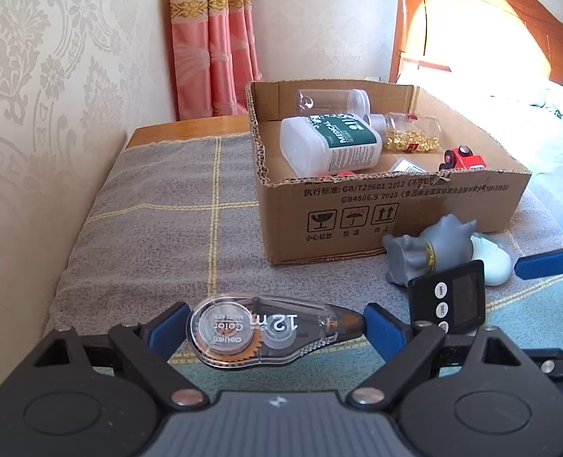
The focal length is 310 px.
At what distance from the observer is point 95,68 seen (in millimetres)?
298

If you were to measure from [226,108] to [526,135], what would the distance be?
984mm

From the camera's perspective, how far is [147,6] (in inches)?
18.84

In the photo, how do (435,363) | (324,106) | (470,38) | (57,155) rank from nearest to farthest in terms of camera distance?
1. (435,363)
2. (57,155)
3. (324,106)
4. (470,38)

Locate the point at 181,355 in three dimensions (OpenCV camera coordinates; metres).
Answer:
(-0.065, 0.083, 0.181)

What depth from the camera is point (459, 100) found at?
35.92 inches

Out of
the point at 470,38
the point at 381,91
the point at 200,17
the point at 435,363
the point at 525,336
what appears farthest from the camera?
the point at 470,38

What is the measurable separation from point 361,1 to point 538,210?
1294 mm

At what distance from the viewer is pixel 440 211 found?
0.724 ft

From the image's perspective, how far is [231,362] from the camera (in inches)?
5.03

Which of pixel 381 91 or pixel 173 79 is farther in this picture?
pixel 173 79

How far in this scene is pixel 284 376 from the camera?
174mm

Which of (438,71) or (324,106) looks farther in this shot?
(438,71)

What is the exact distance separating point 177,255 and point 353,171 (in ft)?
0.590

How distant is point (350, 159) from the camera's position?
0.273 metres

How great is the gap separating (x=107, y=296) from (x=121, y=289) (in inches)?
0.54

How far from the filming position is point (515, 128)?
0.778m

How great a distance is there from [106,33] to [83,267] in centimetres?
32.8

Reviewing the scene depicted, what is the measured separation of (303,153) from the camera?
266mm

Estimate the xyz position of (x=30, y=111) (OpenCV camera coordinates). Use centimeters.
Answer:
(-20.9, -10.0, 17.9)

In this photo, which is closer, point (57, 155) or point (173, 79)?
point (57, 155)

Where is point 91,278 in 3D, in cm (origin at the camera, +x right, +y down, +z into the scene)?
(-15.5, 4.0, 21.5)
